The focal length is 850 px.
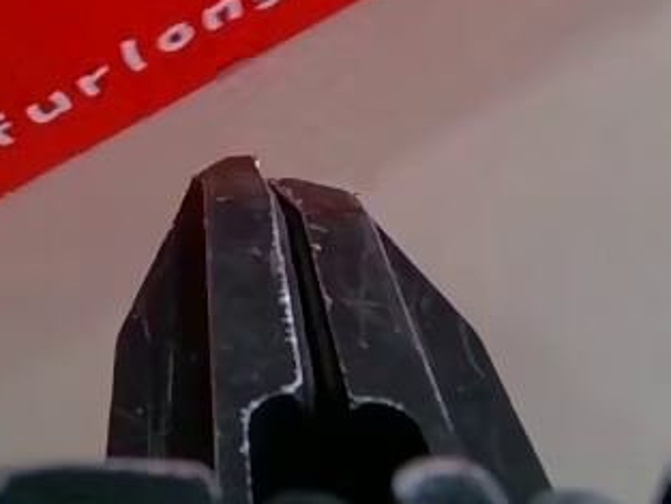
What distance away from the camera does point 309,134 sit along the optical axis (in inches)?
7.68

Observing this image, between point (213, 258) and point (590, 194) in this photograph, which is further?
point (590, 194)

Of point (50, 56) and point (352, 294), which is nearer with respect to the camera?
point (352, 294)

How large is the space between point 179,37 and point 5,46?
4.1cm

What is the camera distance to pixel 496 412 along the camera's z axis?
2.65 inches

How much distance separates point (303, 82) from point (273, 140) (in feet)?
0.055

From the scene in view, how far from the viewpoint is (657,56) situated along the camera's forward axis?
0.631ft

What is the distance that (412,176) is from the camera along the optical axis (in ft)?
0.619

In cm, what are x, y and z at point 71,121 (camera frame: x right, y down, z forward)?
(-6.0, -3.0, 18.5)

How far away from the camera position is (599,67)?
0.193 metres

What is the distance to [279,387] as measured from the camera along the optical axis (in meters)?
0.063

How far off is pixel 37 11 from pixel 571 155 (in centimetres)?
11.3

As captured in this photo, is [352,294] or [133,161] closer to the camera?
[352,294]

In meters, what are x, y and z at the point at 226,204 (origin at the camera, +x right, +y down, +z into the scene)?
(-0.010, -0.004, 0.080)

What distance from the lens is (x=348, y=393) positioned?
0.065 metres

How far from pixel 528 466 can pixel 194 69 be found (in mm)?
148

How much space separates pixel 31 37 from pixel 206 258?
102 mm

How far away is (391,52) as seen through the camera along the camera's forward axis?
0.657 feet

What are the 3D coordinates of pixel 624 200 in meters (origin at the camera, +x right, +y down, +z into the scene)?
(0.057, -0.011, 0.180)

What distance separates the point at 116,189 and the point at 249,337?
137mm

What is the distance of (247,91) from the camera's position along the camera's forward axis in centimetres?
20.0
